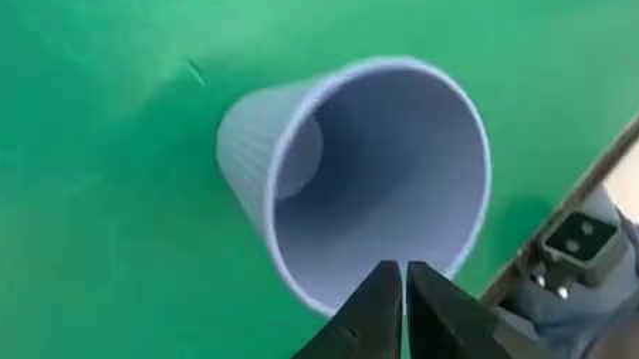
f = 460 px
Operator: Estimate depth: the point at (430, 312).
Robot: It's roughly 77 millimetres from the lens.
Operator: Not the pixel distance, the real one: how far is the point at (364, 348) from the point at (457, 352)?
Robot: Close to 14 millimetres.
Operator: Please tell me the depth of the point at (474, 342) as seen from the camera.
Robot: Roughly 63 millimetres.
Operator: Need depth of the point at (364, 348) from the camera.
Robot: 63 millimetres or so.
Operator: Looking at this photo, what's the depth of the point at (457, 352)?
Robot: The camera is 63 millimetres from the point at (457, 352).
Operator: Say the depth of the point at (418, 295).
Robot: I'd say 85 millimetres.
Operator: Report the depth value at the point at (462, 349).
Robot: Estimated at 62 millimetres.
Operator: Give the depth of the point at (362, 312) relative to the camera.
Robot: Its depth is about 75 millimetres.
